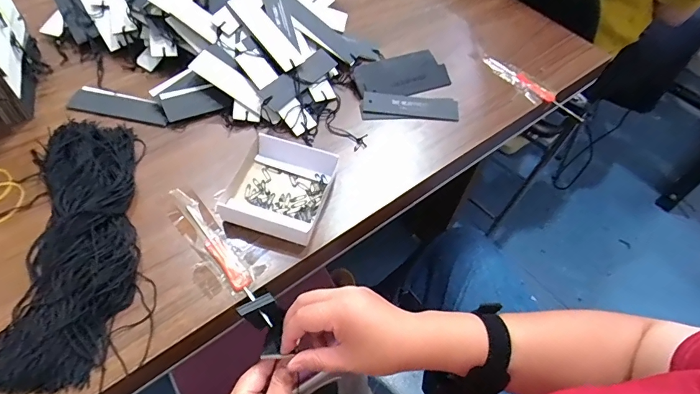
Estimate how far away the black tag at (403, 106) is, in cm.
54.9
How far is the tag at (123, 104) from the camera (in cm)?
50.9
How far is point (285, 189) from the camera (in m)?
0.432
